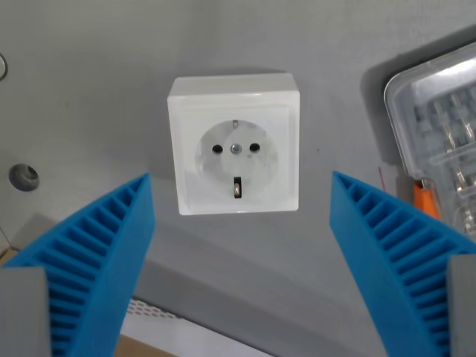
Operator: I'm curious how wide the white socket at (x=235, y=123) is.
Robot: 6.0 centimeters
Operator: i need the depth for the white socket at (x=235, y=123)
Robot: 22.2 centimeters
